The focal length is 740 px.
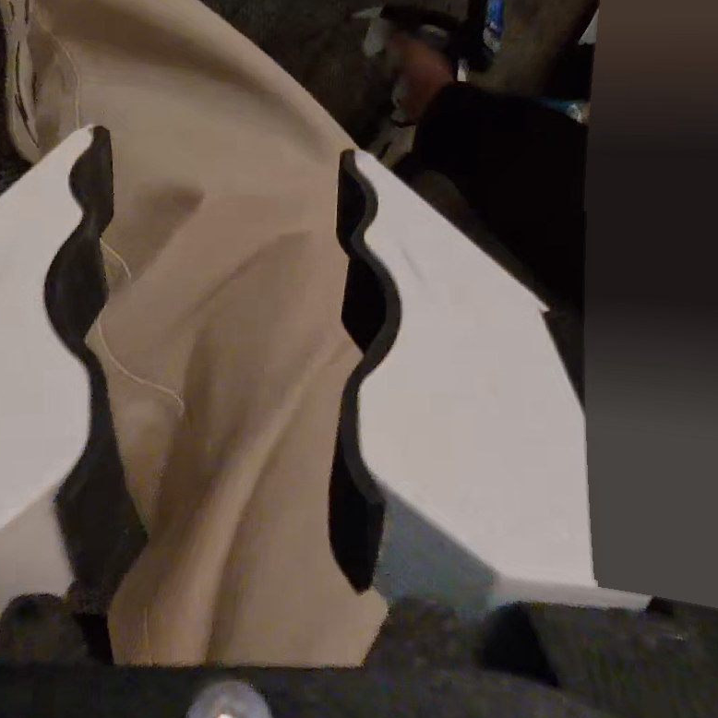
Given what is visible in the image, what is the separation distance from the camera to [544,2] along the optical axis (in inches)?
44.67

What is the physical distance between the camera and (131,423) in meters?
0.247

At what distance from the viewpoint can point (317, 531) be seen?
24.3 centimetres

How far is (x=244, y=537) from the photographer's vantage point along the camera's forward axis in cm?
23.7

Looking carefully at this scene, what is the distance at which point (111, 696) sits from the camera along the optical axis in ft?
0.180

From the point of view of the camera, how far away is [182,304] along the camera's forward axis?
0.827ft

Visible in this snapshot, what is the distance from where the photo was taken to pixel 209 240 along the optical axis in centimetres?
25.8

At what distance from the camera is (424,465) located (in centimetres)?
7.8

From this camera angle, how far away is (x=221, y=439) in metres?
0.240
